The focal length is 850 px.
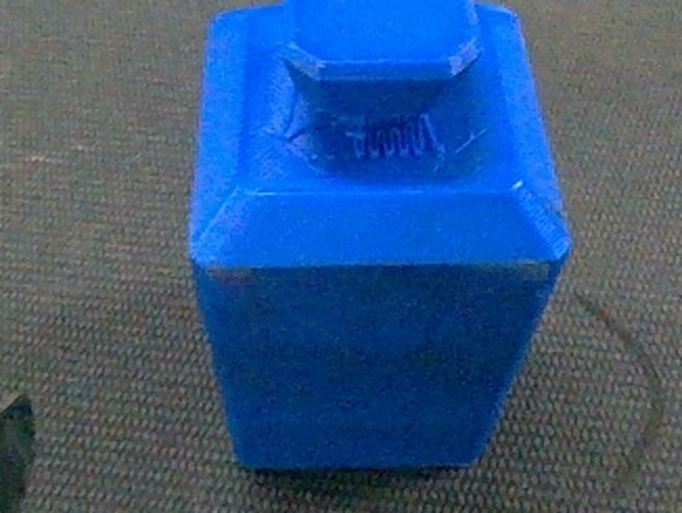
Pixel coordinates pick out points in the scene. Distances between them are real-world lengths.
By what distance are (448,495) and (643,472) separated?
0.037 m

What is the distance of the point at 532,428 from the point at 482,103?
0.260ft

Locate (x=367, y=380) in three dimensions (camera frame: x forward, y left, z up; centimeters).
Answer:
(13.1, -0.4, -1.9)

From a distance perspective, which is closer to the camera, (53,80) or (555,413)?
(555,413)

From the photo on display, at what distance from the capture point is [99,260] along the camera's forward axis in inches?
7.37

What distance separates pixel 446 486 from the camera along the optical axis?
0.525ft

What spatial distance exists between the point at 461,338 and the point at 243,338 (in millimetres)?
30

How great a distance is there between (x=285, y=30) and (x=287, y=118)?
1.2 centimetres

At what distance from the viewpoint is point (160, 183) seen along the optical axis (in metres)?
0.201

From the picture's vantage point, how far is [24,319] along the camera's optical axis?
178 millimetres

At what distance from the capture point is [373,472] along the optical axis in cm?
16.2

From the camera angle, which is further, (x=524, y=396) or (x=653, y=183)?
(x=653, y=183)

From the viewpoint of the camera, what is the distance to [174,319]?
0.588 feet

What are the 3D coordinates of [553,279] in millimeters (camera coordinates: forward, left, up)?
(109, -27, -3)

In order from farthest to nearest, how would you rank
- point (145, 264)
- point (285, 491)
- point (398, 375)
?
1. point (145, 264)
2. point (285, 491)
3. point (398, 375)

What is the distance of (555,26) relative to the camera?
23.8 centimetres

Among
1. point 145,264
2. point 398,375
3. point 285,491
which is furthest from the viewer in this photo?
point 145,264

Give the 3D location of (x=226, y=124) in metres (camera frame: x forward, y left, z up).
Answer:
(0.111, 0.015, 0.017)

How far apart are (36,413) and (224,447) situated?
0.126ft

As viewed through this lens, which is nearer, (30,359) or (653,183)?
(30,359)

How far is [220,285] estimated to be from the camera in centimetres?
10.8

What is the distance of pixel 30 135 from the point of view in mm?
208
